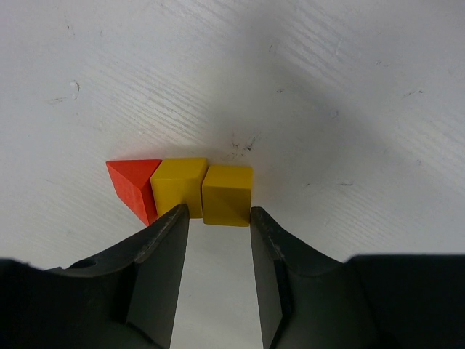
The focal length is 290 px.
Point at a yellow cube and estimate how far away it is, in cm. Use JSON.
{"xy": [227, 193], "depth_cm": 13.9}
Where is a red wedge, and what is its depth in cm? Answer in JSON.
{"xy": [134, 185], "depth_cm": 14.1}
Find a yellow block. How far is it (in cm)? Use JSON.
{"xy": [179, 185], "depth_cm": 14.1}
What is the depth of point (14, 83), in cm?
14.9
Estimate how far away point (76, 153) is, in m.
0.167
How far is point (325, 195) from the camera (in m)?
0.165
